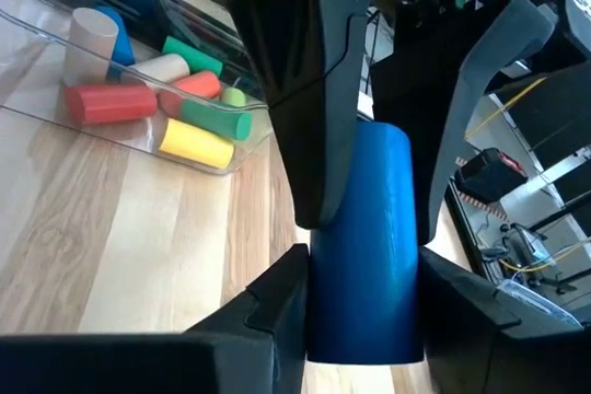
- The cylinder seen at 363,250: how long? No need to be exact.
- 6 centimeters.
- how big is the yellow block seen at 192,142 lengthwise
No need to be exact.
- 6 centimeters.
- Hey, how wide's the yellow block seen at 192,142? No need to be exact.
- 3 centimeters.
- Before I pick it up, is the cylinder seen at 363,250 wider than 5.9 centimeters? (Y/N)
- N.
- Now determine: the yellow block seen at 192,142 or the cylinder seen at 363,250, which is farther from the camera?
- The yellow block.
